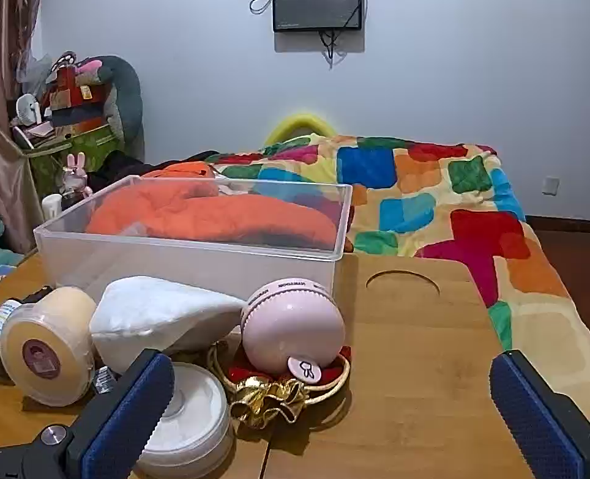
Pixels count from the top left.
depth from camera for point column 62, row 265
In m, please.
roughly 0.279 m

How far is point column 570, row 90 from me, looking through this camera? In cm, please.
roughly 139.9 cm

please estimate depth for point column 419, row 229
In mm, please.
roughly 706 mm

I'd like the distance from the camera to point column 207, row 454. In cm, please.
roughly 16.0 cm

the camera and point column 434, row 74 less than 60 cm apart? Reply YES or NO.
NO

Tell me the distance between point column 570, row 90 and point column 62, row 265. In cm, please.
roughly 206.0 cm

